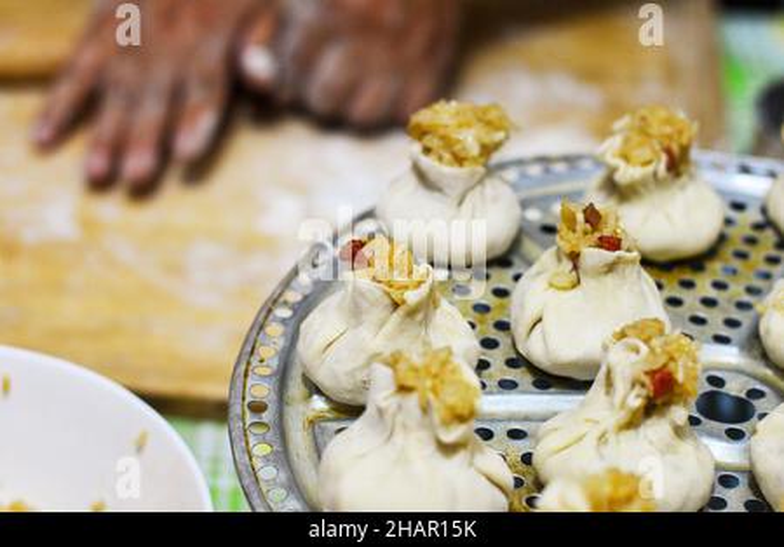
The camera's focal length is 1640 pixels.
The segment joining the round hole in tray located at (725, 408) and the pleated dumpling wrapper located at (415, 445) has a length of 117 millimeters.
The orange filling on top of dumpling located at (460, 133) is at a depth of 569 millimeters.
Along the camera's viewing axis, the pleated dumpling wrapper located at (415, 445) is 476 millimeters out.
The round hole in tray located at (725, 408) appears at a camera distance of 534 millimeters.
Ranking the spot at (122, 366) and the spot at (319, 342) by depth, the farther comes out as the spot at (122, 366).
